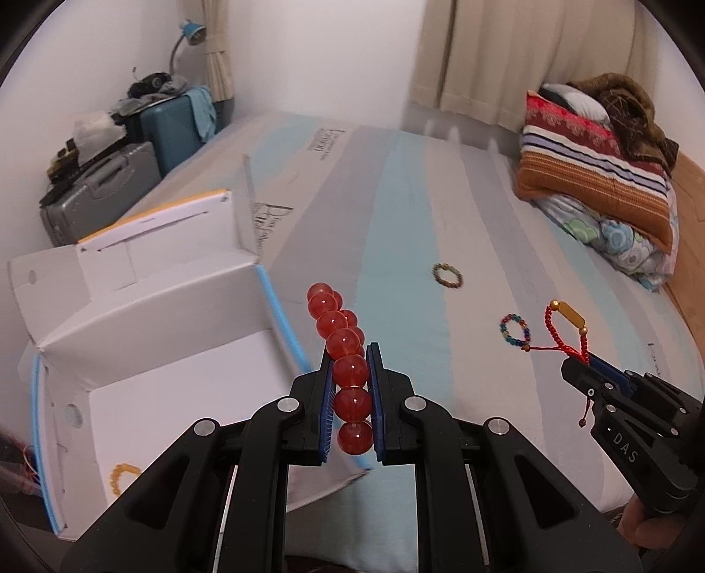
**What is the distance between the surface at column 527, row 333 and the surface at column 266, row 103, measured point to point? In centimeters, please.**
132 cm

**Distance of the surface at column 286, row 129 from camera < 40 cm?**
no

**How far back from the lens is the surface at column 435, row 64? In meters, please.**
0.72 m

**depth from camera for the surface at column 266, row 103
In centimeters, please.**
100 cm

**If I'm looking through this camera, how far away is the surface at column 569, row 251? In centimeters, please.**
62 cm

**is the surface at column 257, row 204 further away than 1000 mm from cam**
no

